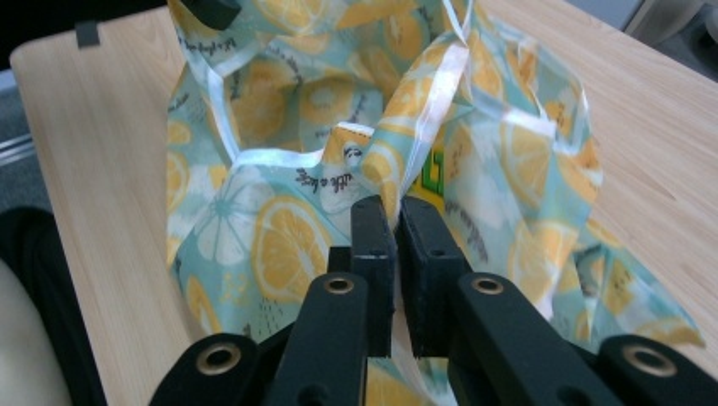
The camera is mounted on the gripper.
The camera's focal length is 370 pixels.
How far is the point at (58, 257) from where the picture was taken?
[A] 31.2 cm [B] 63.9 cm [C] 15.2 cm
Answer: A
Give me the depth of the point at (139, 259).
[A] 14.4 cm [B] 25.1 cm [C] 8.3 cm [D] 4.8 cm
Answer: B
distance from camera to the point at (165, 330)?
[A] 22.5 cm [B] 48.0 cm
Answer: A
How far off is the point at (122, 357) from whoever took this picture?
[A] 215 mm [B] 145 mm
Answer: A
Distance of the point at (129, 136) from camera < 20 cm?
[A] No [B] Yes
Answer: A
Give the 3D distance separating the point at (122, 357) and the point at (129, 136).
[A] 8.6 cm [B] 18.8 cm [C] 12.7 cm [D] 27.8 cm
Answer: B
